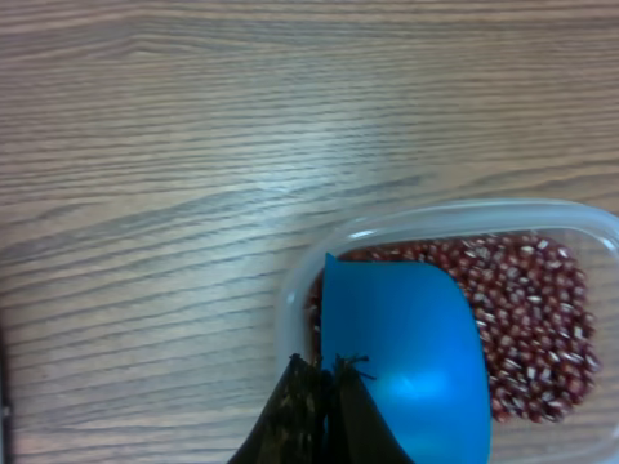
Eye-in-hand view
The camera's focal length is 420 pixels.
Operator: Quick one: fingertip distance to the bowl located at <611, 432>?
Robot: ~23.6 cm
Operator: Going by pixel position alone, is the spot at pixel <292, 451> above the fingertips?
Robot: no
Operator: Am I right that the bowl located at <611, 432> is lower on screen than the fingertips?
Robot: yes
